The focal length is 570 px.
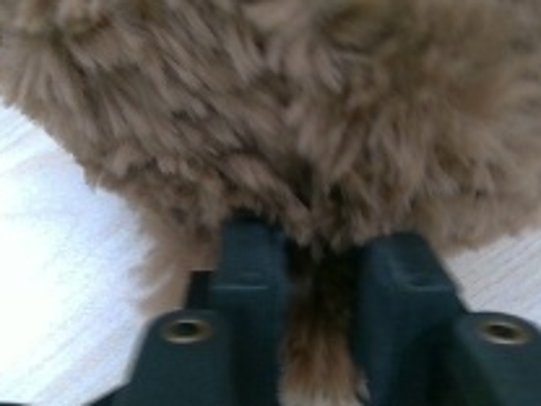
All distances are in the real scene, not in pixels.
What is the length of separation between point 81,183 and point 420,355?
11.0 centimetres

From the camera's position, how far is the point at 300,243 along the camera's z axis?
0.10 m

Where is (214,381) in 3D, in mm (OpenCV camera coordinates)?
(-6, 19, 60)

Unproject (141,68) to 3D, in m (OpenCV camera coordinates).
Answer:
(-0.019, -0.020, 0.085)

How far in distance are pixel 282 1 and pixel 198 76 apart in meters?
0.02

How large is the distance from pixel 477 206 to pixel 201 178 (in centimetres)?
4.6

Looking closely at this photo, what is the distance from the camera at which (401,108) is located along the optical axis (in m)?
0.08

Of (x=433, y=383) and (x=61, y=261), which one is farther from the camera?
(x=61, y=261)

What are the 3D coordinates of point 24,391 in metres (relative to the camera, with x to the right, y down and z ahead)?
(-0.060, 0.046, 0.135)

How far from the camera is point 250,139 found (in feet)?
0.29

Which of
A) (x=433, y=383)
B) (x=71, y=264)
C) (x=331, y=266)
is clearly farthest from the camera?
(x=71, y=264)

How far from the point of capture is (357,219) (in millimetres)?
92

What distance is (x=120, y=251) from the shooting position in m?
0.15

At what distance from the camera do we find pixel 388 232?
9.3 cm

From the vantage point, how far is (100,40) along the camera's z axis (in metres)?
0.08

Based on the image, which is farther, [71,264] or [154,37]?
[71,264]

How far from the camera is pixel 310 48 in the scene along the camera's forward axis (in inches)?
3.12

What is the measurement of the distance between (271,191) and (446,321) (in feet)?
0.11

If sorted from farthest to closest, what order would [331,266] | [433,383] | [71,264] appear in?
[71,264] → [331,266] → [433,383]

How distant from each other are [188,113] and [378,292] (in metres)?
0.04

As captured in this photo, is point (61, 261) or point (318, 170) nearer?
point (318, 170)

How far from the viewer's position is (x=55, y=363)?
0.14 m

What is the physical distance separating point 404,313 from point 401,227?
0.068ft
